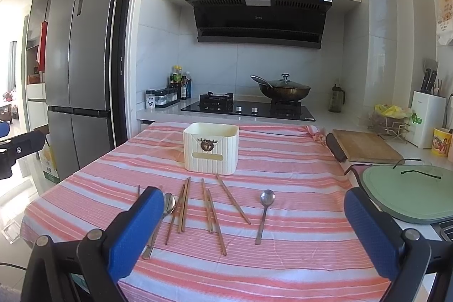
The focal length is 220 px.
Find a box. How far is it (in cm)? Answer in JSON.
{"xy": [210, 145], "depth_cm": 62.9}
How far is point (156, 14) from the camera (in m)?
1.183
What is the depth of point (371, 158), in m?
0.625
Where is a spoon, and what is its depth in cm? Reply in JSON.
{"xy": [267, 197], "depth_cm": 52.4}
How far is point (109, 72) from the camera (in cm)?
101.9
